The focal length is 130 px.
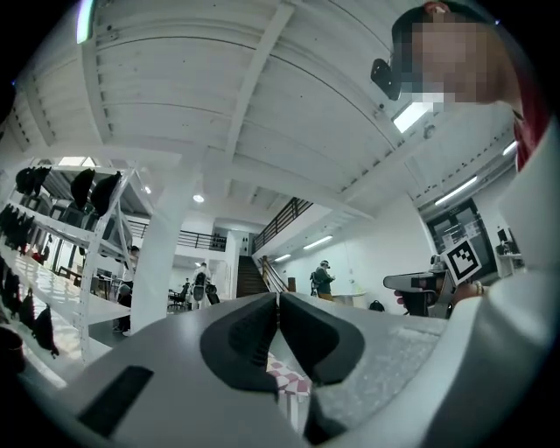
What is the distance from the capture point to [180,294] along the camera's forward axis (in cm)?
381.9

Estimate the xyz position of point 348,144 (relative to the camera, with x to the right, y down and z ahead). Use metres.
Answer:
(0.910, -1.088, 1.420)

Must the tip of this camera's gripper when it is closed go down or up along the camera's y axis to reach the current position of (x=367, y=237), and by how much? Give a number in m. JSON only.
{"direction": "down", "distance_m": 0.158}

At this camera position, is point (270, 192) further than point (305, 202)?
Yes

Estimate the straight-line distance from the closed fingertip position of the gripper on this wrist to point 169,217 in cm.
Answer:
126.4

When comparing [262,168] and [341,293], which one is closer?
[262,168]

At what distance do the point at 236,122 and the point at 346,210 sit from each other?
2.254m

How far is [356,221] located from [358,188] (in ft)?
4.892

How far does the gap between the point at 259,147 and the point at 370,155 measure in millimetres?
1562

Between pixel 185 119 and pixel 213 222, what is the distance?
17.396ft

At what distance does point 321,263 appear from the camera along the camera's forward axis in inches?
111.78

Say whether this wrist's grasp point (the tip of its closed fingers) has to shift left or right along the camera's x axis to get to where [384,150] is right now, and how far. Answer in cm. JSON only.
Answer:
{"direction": "right", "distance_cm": 150.3}

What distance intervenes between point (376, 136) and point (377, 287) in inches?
111.32

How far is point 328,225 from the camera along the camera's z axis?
11.369 feet

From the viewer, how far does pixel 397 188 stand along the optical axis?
208.6cm

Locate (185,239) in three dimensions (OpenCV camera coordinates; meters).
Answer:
(-4.079, 0.466, 5.139)

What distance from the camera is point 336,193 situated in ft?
7.236

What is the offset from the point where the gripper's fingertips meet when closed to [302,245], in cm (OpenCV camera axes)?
(86.0, 55.3, 459.1)

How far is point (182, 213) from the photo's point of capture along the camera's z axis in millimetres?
1096

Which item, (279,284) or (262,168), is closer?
(262,168)

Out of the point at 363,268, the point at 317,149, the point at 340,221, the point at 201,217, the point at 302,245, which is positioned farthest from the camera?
the point at 201,217

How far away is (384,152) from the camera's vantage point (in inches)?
56.96

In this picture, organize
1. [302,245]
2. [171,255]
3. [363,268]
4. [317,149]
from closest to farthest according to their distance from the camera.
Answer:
1. [171,255]
2. [317,149]
3. [363,268]
4. [302,245]

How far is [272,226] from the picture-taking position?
16.806ft

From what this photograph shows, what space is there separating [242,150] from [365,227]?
3111 mm

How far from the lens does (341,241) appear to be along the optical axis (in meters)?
3.487

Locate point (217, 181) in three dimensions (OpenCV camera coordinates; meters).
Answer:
(-2.226, -1.732, 4.431)
